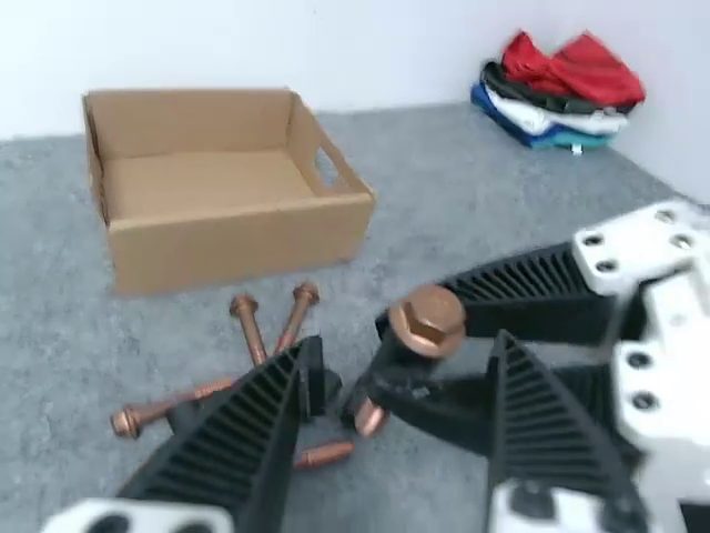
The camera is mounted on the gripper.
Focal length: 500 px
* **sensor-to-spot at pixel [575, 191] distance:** 23.8 inches
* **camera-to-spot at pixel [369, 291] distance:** 16.0 inches
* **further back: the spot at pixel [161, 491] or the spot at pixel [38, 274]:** the spot at pixel [38, 274]
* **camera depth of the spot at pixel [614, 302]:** 5.7 inches
